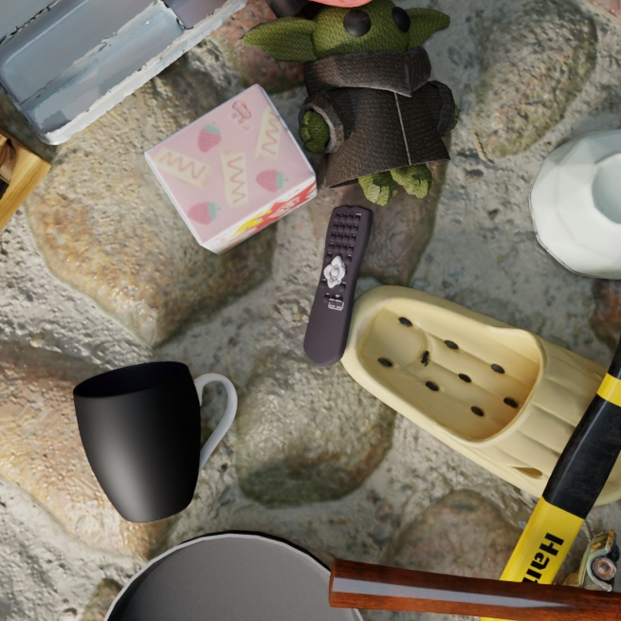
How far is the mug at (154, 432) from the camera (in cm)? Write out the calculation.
Endpoints: (73, 405), (237, 405)
True size ≈ 12.1 cm
Size in pixels = 237 - 73 = 164 px
Focal length ≈ 870 px
Distance = focal length × true size / size in pixels = 870 × 12.1 / 164 = 64.2 cm
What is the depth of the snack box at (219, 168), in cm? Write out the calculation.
Endpoints: (174, 206), (292, 134)
True size ≈ 10.1 cm
Size in pixels = √((292 - 174)² + (206 - 134)²) = 138 px
Distance = focal length × true size / size in pixels = 870 × 10.1 / 138 = 63.7 cm
